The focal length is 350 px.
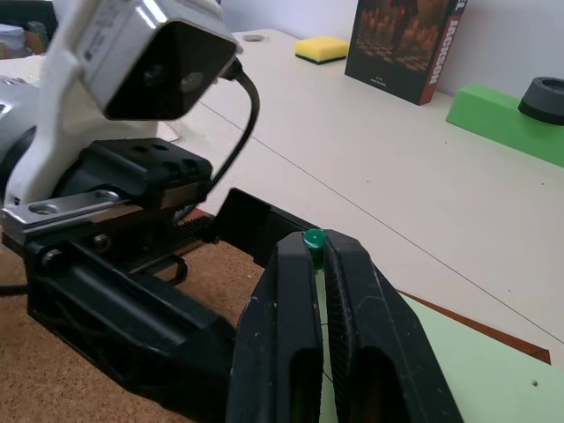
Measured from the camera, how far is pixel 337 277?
0.239 feet

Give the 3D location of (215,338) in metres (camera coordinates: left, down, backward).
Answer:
(0.013, 0.028, -0.075)

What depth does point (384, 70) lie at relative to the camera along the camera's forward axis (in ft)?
1.89

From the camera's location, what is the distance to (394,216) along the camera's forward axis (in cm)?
32.1

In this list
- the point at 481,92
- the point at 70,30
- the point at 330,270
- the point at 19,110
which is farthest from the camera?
the point at 481,92

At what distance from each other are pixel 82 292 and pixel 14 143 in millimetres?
78

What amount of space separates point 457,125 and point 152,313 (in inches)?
20.81

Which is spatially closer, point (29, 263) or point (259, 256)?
point (29, 263)

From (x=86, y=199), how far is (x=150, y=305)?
0.05 m

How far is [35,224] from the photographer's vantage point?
0.293 feet

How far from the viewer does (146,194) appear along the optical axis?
0.381ft

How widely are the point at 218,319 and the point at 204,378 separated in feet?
0.04

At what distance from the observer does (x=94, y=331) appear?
80 mm

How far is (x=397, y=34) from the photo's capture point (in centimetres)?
54.2

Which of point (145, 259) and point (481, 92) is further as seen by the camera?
point (481, 92)

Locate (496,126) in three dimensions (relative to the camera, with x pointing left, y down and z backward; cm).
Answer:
(-29.8, -11.4, -46.0)

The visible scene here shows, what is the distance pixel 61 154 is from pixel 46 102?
0.02 m

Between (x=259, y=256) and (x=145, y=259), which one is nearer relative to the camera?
(x=145, y=259)

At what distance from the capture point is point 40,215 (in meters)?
0.09

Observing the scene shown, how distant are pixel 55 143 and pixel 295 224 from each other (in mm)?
91

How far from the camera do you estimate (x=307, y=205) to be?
1.066 feet

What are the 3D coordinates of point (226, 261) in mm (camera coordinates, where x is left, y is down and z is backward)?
(35, 36, -247)

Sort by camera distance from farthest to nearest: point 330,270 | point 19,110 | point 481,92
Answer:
1. point 481,92
2. point 19,110
3. point 330,270
